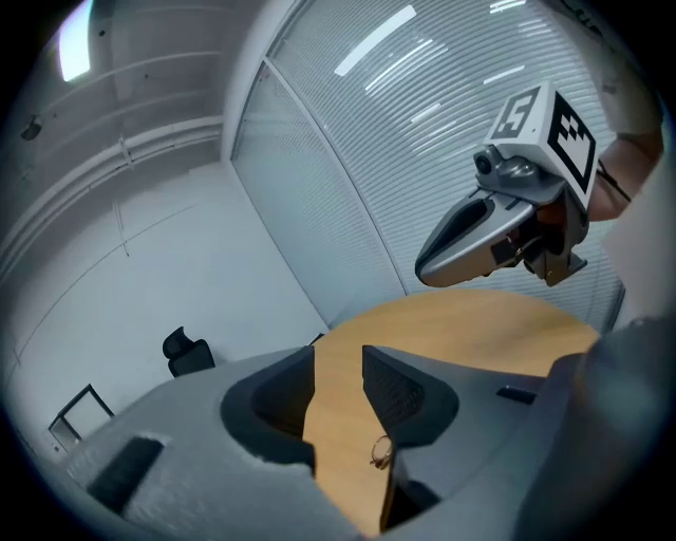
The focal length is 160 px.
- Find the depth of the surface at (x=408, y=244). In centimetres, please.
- 68.4 centimetres
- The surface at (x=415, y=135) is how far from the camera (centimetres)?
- 43.7 centimetres
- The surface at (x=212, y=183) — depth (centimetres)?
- 134.2 centimetres
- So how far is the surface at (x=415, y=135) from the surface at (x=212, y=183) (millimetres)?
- 1918 millimetres
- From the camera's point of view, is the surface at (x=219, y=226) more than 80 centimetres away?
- Yes
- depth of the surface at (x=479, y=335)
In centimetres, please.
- 31.4 centimetres
